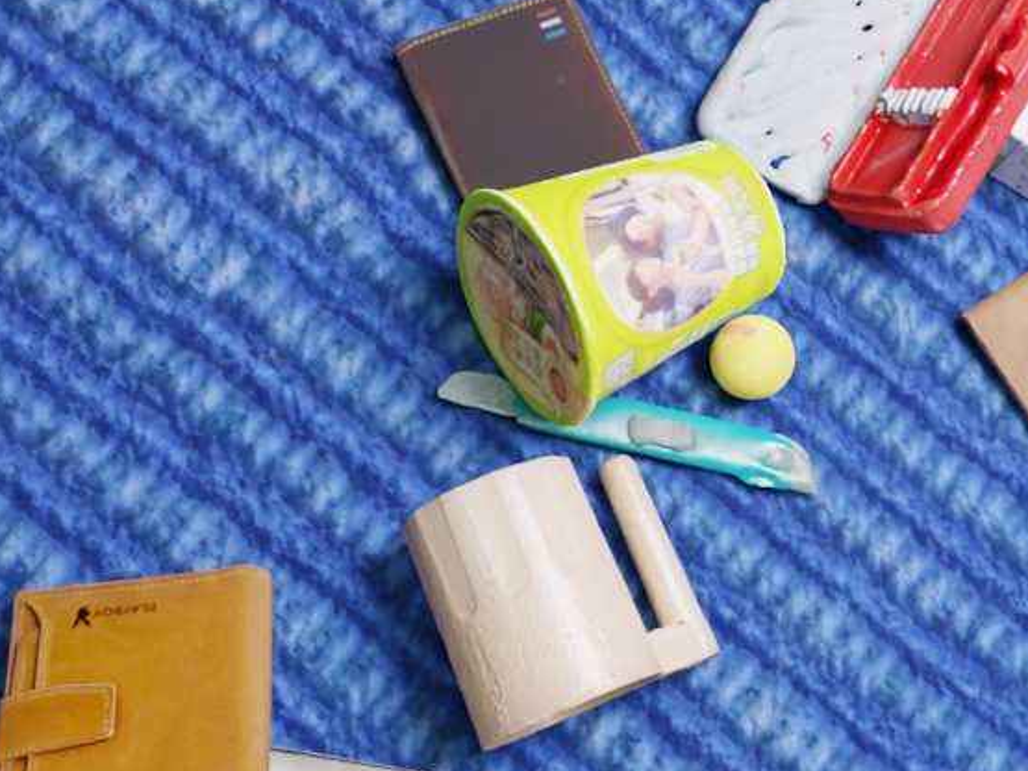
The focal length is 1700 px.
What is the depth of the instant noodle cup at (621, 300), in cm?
77.7
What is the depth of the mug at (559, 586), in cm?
74.7
